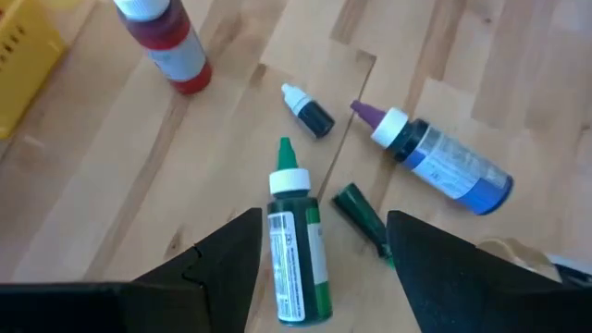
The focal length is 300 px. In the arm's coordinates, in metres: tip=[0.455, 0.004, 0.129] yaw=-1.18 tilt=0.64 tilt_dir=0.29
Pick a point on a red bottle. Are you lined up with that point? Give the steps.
Red bottle: pixel (171, 42)
Where the gripper would land if lowered straight down: (305, 236)
Gap right in the picture ≈ -0.081 m
Gap up in the picture ≈ 0.107 m
Picture right, in the arm's axes = (cos(yaw), sin(yaw)) = (cos(-1.18), sin(-1.18)) = (0.381, -0.925)
Picture up, in the arm's axes = (-sin(yaw), cos(yaw)) = (0.925, 0.381)
Move = gap right × picture right + gap up × picture up = -0.081 × (0.381, -0.925) + 0.107 × (0.925, 0.381) = (0.068, 0.116) m
Goal = tip + move = (0.455, 0.004) + (0.068, 0.116) = (0.523, 0.120) m
Distance to move = √(0.068² + 0.116²) = 0.134 m
Lined up (within 0.02 m)? 0.134 ≥ 0.02, so no
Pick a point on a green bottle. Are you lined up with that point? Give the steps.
Green bottle: pixel (296, 250)
Where the gripper would land if lowered straight down: (305, 236)
Gap right in the picture ≈ -0.005 m
Gap up in the picture ≈ -0.008 m
Picture right, in the arm's axes = (cos(yaw), sin(yaw)) = (cos(-1.18), sin(-1.18)) = (0.381, -0.925)
Picture up, in the arm's axes = (-sin(yaw), cos(yaw)) = (0.925, 0.381)
Move = gap right × picture right + gap up × picture up = -0.005 × (0.381, -0.925) + (-0.008) × (0.925, 0.381) = (-0.009, 0.002) m
Goal = tip + move = (0.455, 0.004) + (-0.009, 0.002) = (0.446, 0.006) m
Distance to move = √((-0.009)² + 0.002²) = 0.009 m
Lined up (within 0.02 m)? 0.009 < 0.02, so yes
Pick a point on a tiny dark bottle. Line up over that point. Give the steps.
Tiny dark bottle: pixel (310, 111)
Where the gripper would land if lowered straight down: (305, 236)
Gap right in the picture ≈ 0.004 m
Gap up in the picture ≈ 0.089 m
Picture right, in the arm's axes = (cos(yaw), sin(yaw)) = (cos(-1.18), sin(-1.18)) = (0.381, -0.925)
Picture up, in the arm's axes = (-sin(yaw), cos(yaw)) = (0.925, 0.381)
Move = gap right × picture right + gap up × picture up = 0.004 × (0.381, -0.925) + 0.089 × (0.925, 0.381) = (0.084, 0.030) m
Goal = tip + move = (0.455, 0.004) + (0.084, 0.030) = (0.539, 0.034) m
Distance to move = √(0.084² + 0.030²) = 0.089 m
Lined up already (within 0.02 m)? 0.089 ≥ 0.02, so no
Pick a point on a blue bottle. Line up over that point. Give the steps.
Blue bottle: pixel (444, 161)
Where the gripper would land if lowered straight down: (305, 236)
Gap right in the picture ≈ 0.091 m
Gap up in the picture ≈ 0.049 m
Picture right, in the arm's axes = (cos(yaw), sin(yaw)) = (cos(-1.18), sin(-1.18)) = (0.381, -0.925)
Picture up, in the arm's axes = (-sin(yaw), cos(yaw)) = (0.925, 0.381)
Move = gap right × picture right + gap up × picture up = 0.091 × (0.381, -0.925) + 0.049 × (0.925, 0.381) = (0.080, -0.066) m
Goal = tip + move = (0.455, 0.004) + (0.080, -0.066) = (0.535, -0.062) m
Distance to move = √(0.080² + (-0.066)²) = 0.104 m
Lined up already (within 0.02 m)? 0.104 ≥ 0.02, so no
